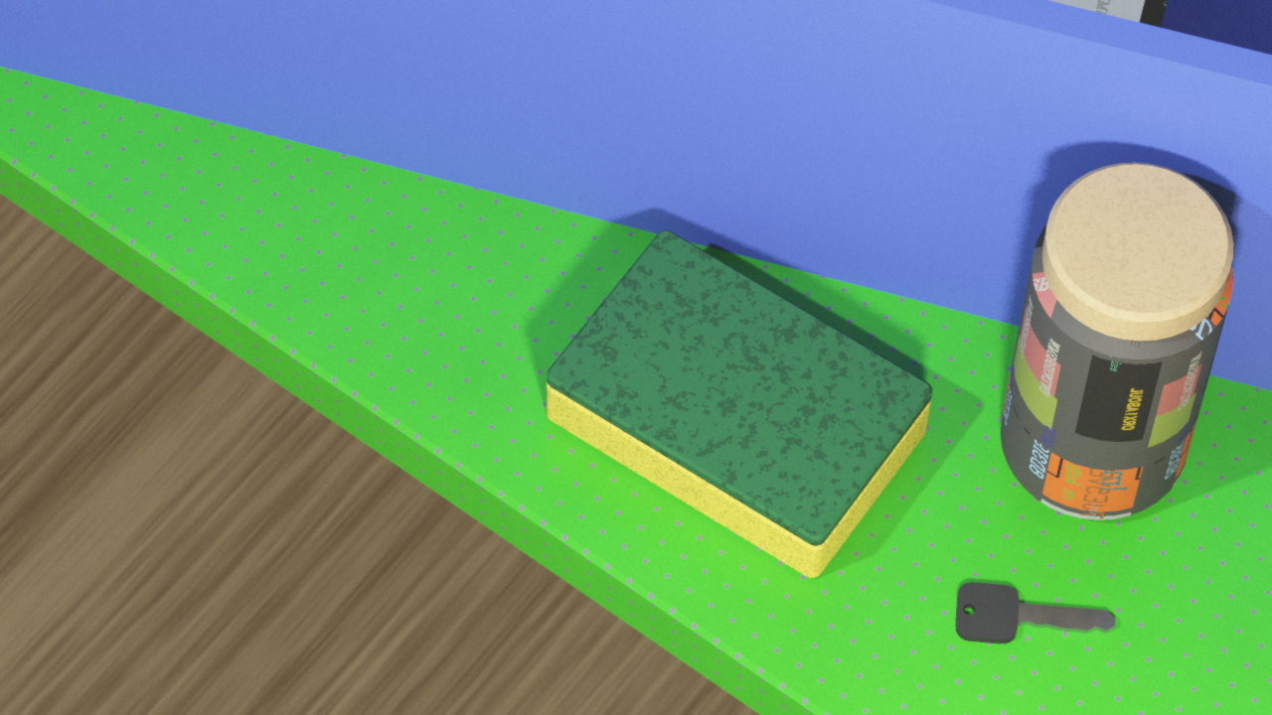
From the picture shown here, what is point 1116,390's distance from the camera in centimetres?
129.6

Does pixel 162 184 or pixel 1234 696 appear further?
pixel 162 184

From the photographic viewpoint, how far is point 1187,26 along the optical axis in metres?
1.47

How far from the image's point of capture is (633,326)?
1.38 m

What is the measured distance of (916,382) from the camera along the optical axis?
1.37 m

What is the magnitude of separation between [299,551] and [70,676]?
0.14 m

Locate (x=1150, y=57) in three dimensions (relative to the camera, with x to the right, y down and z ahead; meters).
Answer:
(0.153, -0.089, 1.262)

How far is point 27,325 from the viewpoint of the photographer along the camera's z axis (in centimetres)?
233.0

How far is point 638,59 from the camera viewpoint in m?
1.34

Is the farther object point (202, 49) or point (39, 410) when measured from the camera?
point (39, 410)

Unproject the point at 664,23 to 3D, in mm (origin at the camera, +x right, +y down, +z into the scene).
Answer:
(9, -104, 1319)

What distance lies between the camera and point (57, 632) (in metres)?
2.24

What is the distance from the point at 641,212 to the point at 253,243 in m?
0.13

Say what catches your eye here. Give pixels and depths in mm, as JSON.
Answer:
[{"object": "sponge", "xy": [738, 402], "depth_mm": 1362}]

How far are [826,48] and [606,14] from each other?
71 millimetres

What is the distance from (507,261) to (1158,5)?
0.23m

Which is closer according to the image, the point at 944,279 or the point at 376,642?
the point at 944,279

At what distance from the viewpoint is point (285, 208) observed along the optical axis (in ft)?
4.69
